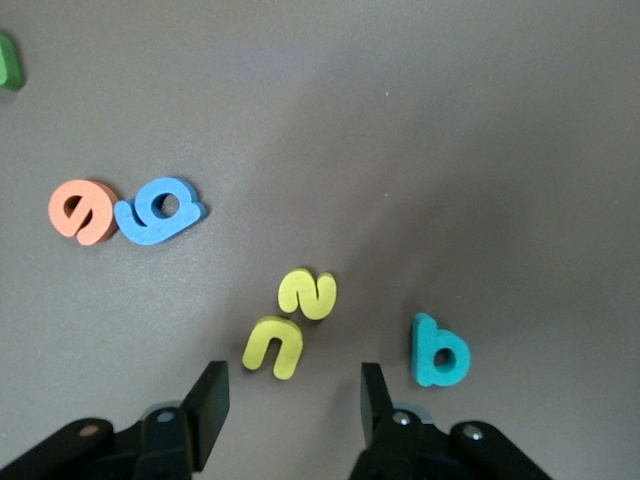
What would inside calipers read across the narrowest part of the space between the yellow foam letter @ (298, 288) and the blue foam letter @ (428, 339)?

36 millimetres

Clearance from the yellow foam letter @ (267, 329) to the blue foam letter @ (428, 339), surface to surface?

49 millimetres

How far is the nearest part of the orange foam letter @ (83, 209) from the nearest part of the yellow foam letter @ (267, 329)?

72 millimetres

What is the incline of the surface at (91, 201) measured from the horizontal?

1°

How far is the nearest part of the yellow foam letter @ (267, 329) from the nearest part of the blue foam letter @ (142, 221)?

50 millimetres

